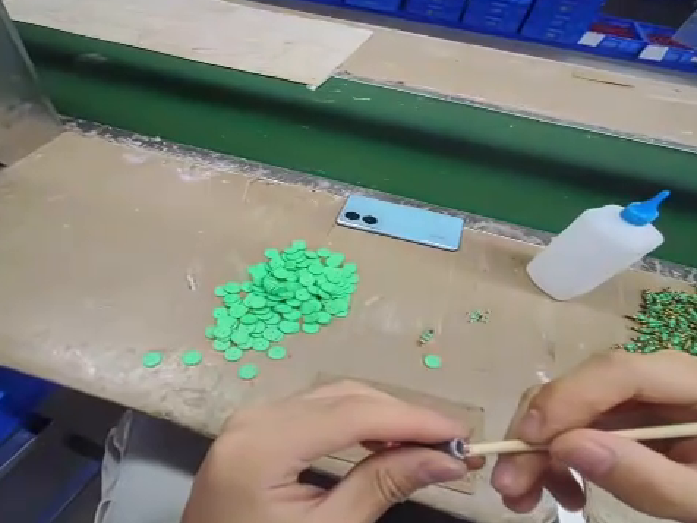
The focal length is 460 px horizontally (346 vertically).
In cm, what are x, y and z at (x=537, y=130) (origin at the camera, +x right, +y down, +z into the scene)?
(35.0, -32.4, 83.5)

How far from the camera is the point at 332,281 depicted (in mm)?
531

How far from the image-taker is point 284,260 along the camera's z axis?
1.783 ft

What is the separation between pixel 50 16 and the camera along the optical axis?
2.930ft

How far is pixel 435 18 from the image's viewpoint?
2.968 meters

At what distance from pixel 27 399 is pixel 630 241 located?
2.429ft

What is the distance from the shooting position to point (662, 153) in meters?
0.846

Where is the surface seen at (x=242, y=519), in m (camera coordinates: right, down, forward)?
(-0.035, 0.111, 0.163)

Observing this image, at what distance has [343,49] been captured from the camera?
990mm

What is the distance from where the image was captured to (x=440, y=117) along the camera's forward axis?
0.817 m

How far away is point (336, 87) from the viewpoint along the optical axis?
857 millimetres

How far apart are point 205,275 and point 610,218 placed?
0.436 m

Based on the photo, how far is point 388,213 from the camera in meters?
0.618

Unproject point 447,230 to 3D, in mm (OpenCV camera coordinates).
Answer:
(131, -57, 612)
